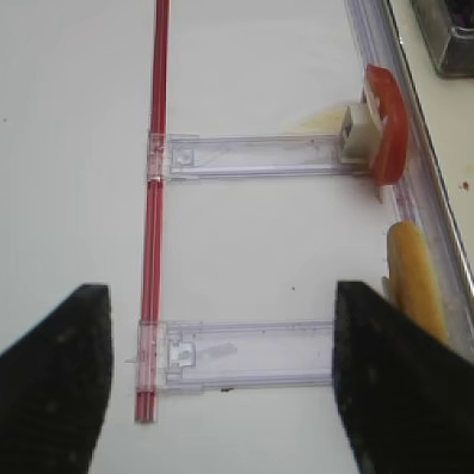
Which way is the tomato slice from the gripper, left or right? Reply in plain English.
To bring the tool in line with the tomato slice, nudge it right.
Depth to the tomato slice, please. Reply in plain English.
From the lens, the tomato slice is about 358 mm away.
